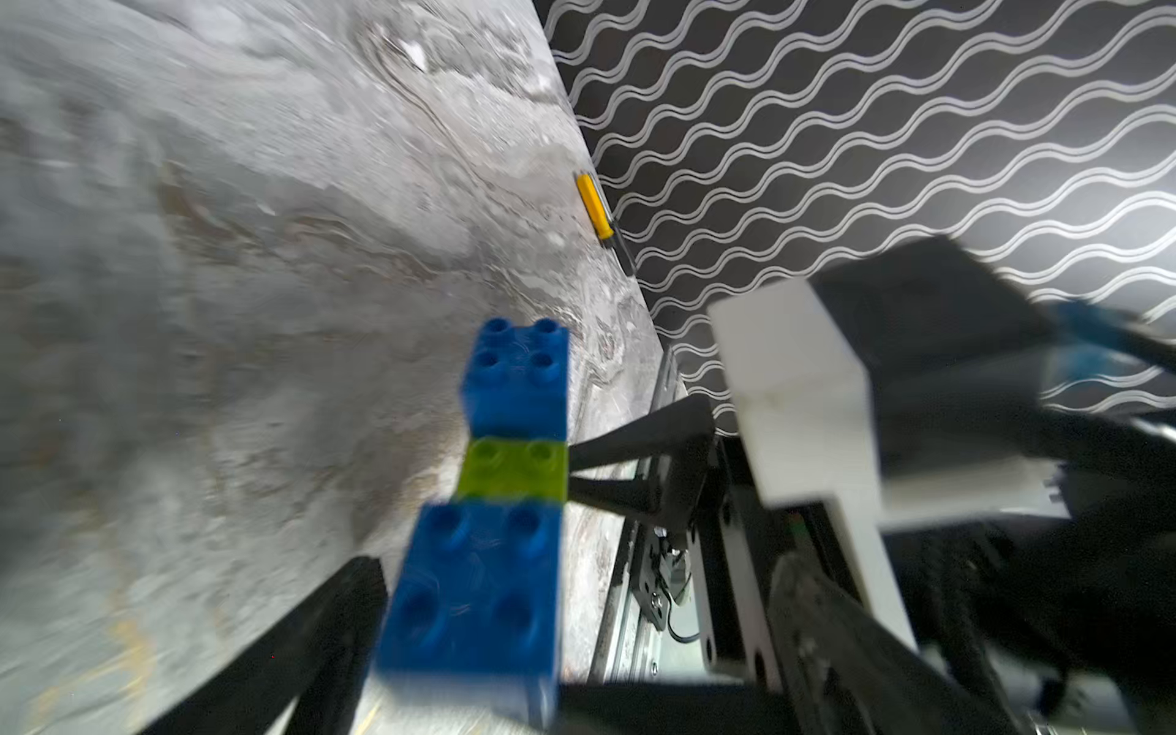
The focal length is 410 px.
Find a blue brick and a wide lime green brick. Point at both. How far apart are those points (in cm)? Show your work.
Blue brick: pixel (516, 371), depth ≈ 12.6 cm
Wide lime green brick: pixel (504, 463), depth ≈ 12.0 cm
Difference in the image plane ≈ 2.5 cm
Depth difference = 12.6 - 12.0 = 0.6 cm
Total distance = √(difference in the image plane² + depth difference²) = √(2.5² + 0.6²) = 2.6 cm
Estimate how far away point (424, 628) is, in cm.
7.3
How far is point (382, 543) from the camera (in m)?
0.183
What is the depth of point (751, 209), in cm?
57.7
